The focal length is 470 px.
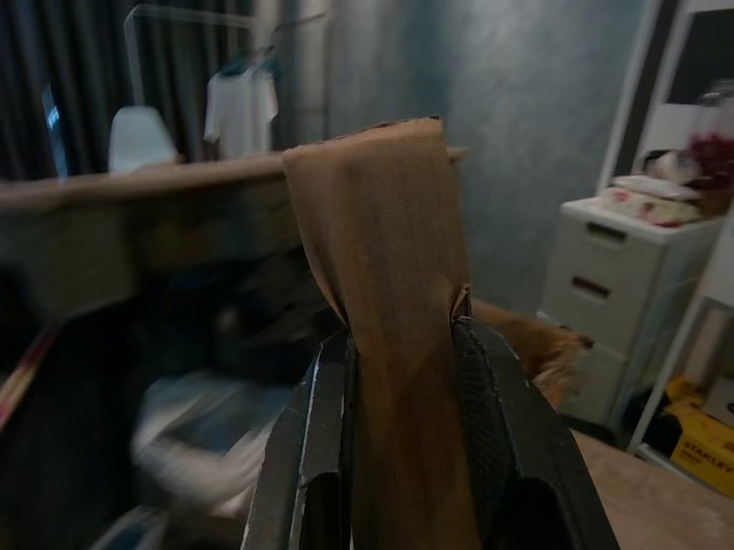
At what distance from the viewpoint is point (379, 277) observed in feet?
0.316

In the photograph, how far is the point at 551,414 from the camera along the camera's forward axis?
2.88 inches

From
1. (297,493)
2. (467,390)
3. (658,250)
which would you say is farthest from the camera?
(658,250)

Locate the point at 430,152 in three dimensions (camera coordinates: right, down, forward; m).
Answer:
(0.014, -0.025, 0.101)

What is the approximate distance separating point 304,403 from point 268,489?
0.050ft

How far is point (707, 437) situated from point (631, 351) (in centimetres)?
22.4

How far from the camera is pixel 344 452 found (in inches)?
2.75

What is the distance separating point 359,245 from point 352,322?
16 mm

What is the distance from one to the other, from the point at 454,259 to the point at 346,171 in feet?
0.095

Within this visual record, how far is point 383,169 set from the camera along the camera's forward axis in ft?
0.306

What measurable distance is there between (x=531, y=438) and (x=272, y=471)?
0.127ft

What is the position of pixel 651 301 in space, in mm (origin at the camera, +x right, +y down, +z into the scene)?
(647, 76, 1057)

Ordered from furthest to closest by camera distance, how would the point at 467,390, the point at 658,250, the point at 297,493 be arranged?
1. the point at 658,250
2. the point at 467,390
3. the point at 297,493

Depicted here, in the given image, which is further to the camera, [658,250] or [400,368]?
[658,250]

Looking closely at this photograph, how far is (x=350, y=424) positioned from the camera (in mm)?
75

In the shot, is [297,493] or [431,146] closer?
[297,493]

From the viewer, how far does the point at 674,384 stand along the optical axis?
3.778 ft

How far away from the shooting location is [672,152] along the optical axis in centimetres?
112.1

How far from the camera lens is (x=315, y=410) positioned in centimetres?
7.5

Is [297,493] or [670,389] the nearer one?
[297,493]

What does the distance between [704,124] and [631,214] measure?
0.815 feet

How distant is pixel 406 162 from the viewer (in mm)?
96

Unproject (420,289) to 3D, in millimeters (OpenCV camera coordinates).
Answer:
(11, 4, 97)
